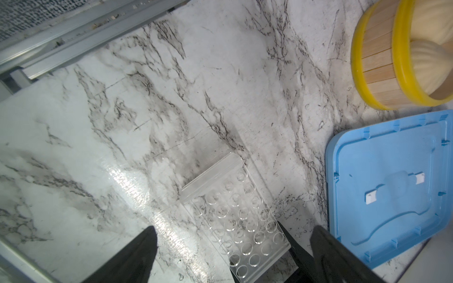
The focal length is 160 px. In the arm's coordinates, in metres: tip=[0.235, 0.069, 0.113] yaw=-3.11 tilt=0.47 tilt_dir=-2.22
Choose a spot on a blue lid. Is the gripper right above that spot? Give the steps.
Blue lid: at (389, 174)
Spot straight below the gripper: (205, 180)
Error right in the image ≈ 0.335 m
Error up in the image ≈ -0.022 m, after correcting for the viewing angle (in raw pixels, the point is above the landing spot)
Image right, in the arm's axes = (cos(yaw), sin(yaw)) = (cos(-3.11), sin(-3.11)) = (-1.000, -0.032)
Image up, in the arm's axes = (-sin(yaw), cos(yaw)) = (0.032, -1.000)
Move = error right × image right + error up × image up = 0.335 × (-1.000, -0.032) + (-0.022) × (0.032, -1.000) = (-0.336, 0.011) m
New position = tip + move = (0.235, 0.069) + (-0.336, 0.011) = (-0.101, 0.080) m
Distance to move = √((-0.336)² + 0.011²) = 0.336 m
Lined up (within 0.02 m)? 0.336 ≥ 0.02, so no
